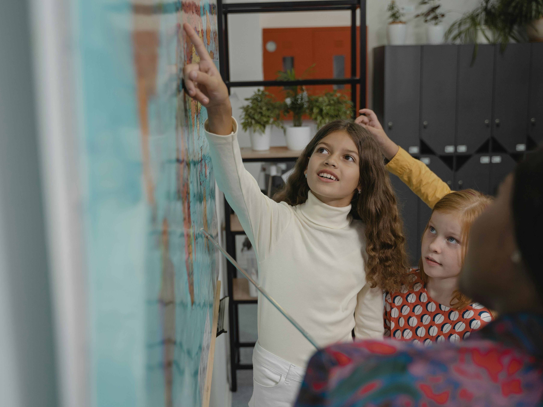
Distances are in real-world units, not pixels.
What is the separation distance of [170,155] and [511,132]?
3.84 metres

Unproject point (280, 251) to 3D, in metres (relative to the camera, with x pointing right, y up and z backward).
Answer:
(0.02, -0.13, -1.21)

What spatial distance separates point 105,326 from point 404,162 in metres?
1.37

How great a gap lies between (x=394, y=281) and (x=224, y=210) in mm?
1277

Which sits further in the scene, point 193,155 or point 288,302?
point 288,302

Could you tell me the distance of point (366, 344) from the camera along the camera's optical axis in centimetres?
43

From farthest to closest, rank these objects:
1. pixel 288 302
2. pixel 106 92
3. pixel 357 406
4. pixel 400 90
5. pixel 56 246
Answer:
1. pixel 400 90
2. pixel 288 302
3. pixel 357 406
4. pixel 106 92
5. pixel 56 246

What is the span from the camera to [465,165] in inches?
148

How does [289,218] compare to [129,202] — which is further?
[289,218]

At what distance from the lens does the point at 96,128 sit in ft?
0.91

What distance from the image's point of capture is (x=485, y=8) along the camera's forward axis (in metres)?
3.69

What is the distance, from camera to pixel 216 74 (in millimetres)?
753

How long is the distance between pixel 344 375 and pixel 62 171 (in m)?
0.28

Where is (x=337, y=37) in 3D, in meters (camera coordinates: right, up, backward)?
(0.52, 1.33, -3.72)

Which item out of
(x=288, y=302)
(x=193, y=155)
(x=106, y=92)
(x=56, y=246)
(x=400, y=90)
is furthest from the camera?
(x=400, y=90)

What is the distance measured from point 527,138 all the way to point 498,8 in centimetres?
104

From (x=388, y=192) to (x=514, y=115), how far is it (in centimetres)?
299

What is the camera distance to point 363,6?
188 cm

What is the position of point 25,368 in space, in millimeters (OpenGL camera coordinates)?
(-155, -105, -287)

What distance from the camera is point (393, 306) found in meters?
1.32

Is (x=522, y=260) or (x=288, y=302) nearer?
(x=522, y=260)

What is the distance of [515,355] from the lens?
40 cm

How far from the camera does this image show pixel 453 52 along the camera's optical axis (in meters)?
3.60
